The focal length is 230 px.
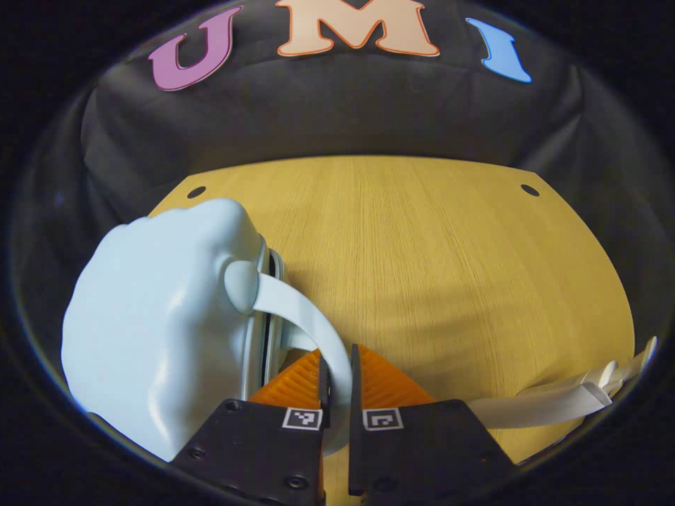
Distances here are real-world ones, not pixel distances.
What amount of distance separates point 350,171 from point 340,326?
0.375m

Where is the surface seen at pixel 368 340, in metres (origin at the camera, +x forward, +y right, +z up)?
(0.215, 0.031, -0.102)

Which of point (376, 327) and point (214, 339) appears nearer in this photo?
point (214, 339)

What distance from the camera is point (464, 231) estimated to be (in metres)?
0.316

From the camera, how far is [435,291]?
24.9cm

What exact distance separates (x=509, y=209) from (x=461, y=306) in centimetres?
29.2

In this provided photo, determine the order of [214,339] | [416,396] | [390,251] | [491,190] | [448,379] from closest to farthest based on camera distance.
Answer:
[416,396]
[214,339]
[448,379]
[390,251]
[491,190]

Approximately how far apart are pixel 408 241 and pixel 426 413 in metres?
0.274

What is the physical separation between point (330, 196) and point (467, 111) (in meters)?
0.404

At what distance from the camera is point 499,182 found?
0.422m

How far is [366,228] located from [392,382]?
0.880 ft

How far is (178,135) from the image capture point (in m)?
0.418

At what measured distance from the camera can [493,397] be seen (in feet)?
0.472

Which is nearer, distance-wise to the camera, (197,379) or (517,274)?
(197,379)

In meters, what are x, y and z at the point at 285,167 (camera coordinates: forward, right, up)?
(0.505, -0.129, 0.237)

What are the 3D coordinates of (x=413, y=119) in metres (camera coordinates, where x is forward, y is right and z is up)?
(0.404, 0.167, 0.343)

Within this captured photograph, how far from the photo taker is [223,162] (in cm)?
52.7

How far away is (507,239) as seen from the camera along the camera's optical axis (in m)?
0.295

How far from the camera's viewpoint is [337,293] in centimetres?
25.9

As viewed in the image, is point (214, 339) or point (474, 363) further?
point (474, 363)

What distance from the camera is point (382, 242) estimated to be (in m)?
0.312

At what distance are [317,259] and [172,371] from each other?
0.767ft

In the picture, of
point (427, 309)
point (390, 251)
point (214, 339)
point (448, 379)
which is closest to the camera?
point (214, 339)
